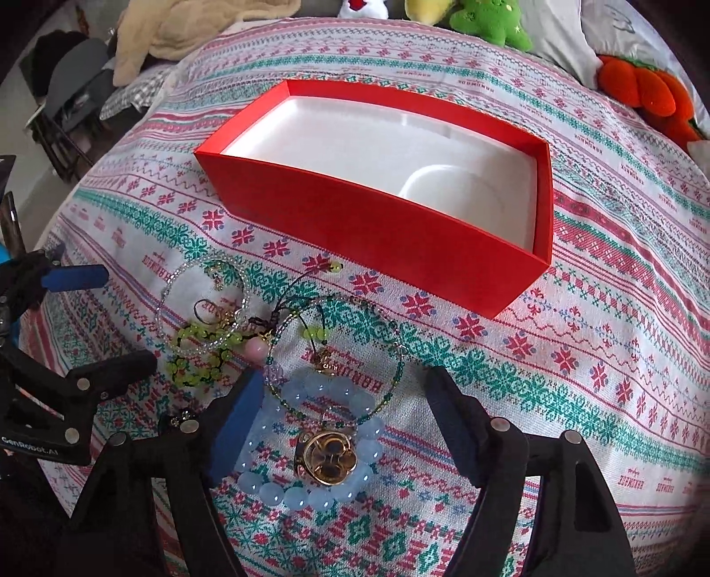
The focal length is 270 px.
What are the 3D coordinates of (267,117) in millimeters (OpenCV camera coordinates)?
(-54, -124, 149)

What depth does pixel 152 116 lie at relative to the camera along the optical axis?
25.6 centimetres

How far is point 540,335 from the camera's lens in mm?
121

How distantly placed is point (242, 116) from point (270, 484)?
207 mm

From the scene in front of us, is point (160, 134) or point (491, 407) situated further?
point (160, 134)

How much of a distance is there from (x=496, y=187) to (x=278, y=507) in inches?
7.51

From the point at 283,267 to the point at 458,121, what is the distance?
136 mm

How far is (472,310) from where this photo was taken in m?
0.13

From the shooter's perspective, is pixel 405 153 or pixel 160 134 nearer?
pixel 405 153

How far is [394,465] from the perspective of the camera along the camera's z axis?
0.10 metres

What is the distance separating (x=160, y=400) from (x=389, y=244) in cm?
14.9

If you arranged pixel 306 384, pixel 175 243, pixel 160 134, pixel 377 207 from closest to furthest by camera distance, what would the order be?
pixel 377 207, pixel 306 384, pixel 175 243, pixel 160 134

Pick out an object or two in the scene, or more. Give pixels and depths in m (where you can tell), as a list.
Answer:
- gold ornament (326,457): 0.106 m
- lime-green bead bracelet (195,355)
- pale blue bead bracelet (296,498)
- pink bead (256,349): 0.130 m
- bedspread (598,310)
- beige blanket (186,31)

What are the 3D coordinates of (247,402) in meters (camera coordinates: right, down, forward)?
(-0.037, 0.038, 0.091)

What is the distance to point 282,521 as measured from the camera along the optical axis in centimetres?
9.5

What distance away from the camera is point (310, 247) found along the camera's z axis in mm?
154

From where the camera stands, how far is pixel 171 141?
211 mm

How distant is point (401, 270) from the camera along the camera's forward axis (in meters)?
0.13
